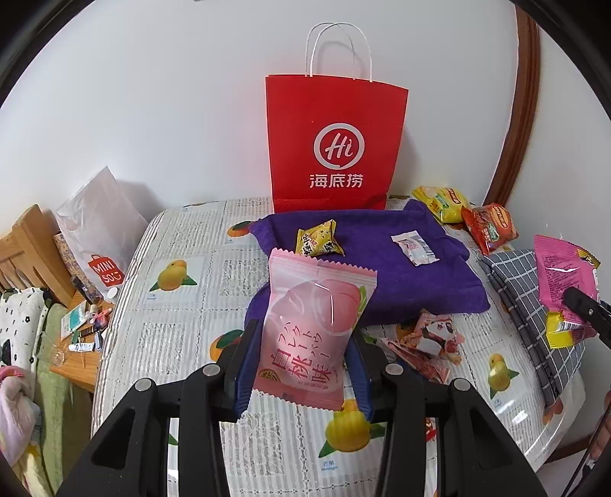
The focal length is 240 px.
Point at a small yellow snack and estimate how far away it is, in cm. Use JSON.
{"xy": [317, 240], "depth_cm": 35.2}
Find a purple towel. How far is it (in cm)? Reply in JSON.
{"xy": [366, 233], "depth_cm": 42.2}
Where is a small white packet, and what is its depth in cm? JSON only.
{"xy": [414, 247], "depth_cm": 37.9}
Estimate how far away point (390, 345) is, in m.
0.236
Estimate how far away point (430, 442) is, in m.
0.181
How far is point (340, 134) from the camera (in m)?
0.324
